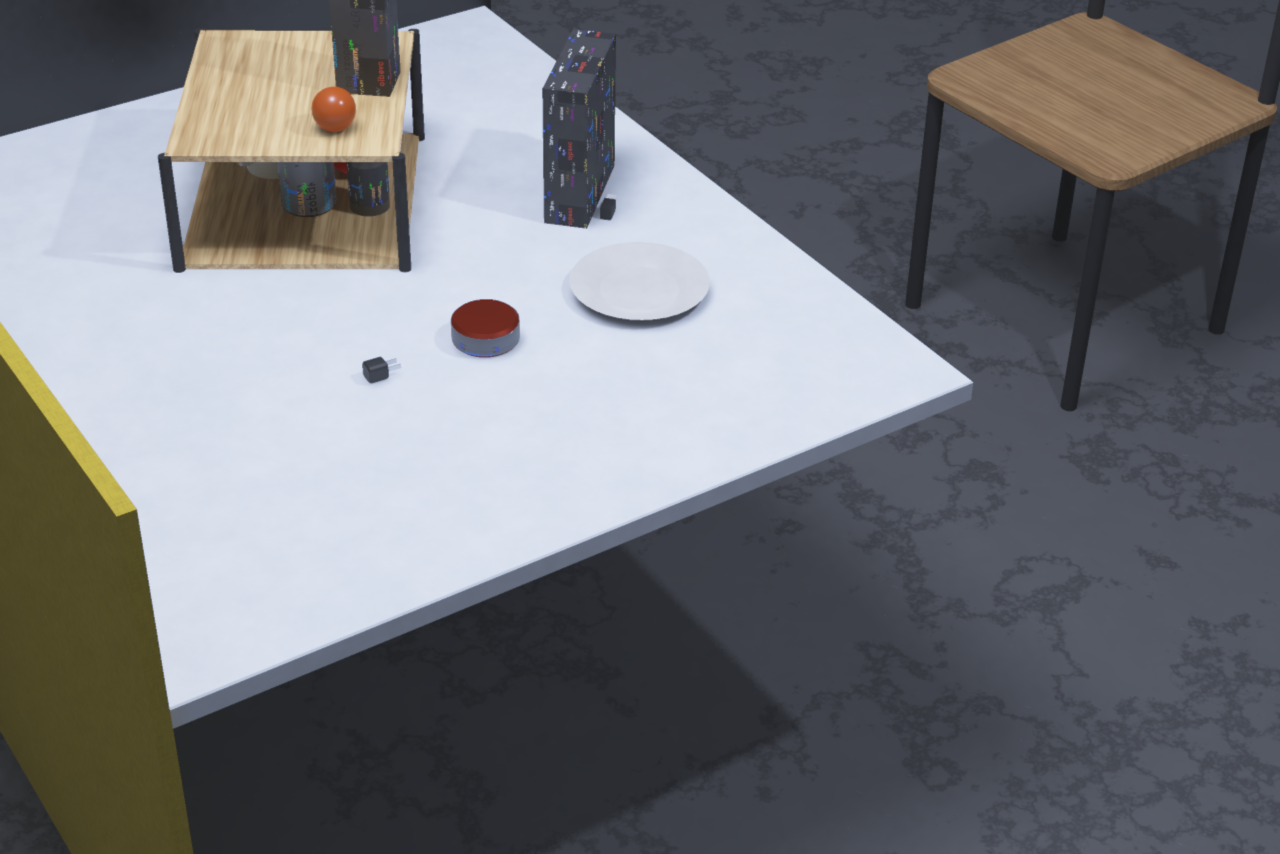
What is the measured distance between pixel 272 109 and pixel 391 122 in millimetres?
159

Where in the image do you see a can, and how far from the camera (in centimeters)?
(485, 328), 262.1 centimeters

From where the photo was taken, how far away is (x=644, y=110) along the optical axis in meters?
4.415

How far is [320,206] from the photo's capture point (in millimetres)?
2859

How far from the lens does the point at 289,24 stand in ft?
10.525

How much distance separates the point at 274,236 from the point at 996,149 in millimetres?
1932

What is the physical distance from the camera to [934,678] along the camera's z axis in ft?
10.170

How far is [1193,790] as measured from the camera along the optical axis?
2.934 metres

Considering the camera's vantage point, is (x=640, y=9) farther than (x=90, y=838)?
Yes

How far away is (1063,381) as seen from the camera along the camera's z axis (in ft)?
12.091

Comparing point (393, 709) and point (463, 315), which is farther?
point (393, 709)

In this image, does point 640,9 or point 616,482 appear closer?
point 616,482

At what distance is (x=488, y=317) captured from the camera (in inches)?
103.94

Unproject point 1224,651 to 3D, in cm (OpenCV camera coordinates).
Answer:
(85.9, 33.0, 315.5)

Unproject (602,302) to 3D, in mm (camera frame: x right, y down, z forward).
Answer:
(-47, -158, 2716)

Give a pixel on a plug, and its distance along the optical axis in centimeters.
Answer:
(608,207), 288.0 centimeters

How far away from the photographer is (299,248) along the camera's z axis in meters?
2.805

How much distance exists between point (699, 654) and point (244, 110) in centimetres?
101.8

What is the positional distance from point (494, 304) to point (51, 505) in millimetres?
671
